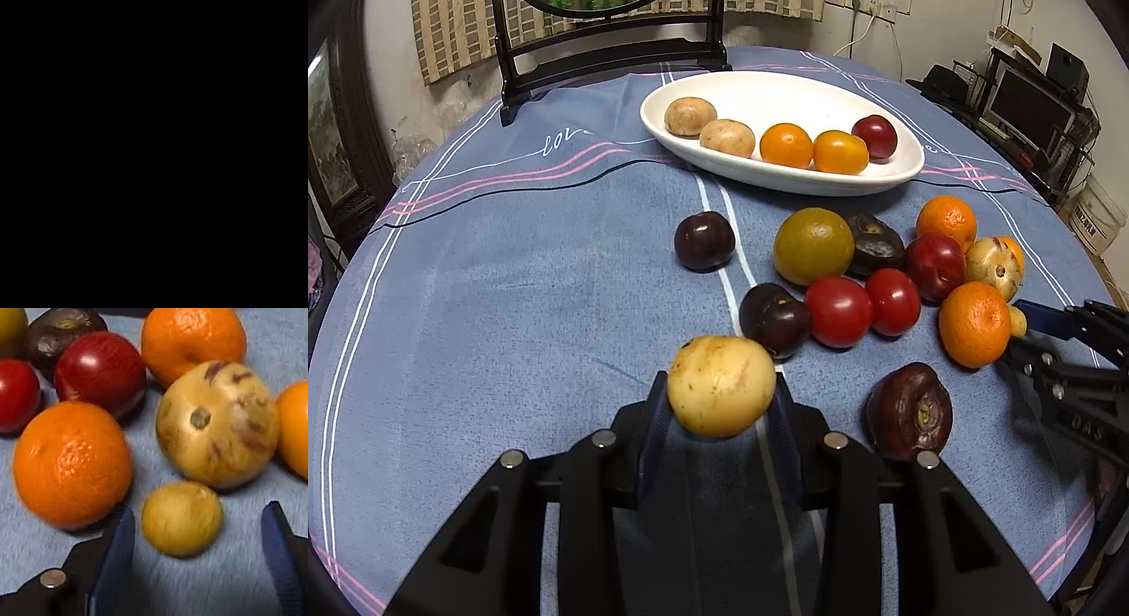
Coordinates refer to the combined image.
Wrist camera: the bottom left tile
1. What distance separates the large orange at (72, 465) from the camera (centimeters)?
Roughly 10.3 cm from the viewpoint.
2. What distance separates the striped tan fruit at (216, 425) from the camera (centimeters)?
Roughly 11.4 cm from the viewpoint.
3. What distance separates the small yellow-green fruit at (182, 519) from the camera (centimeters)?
Roughly 10.4 cm from the viewpoint.
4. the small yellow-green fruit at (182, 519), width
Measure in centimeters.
Probably around 2.6 cm.
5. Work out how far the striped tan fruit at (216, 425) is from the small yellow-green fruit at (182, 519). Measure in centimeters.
Somewhere around 3.3 cm.
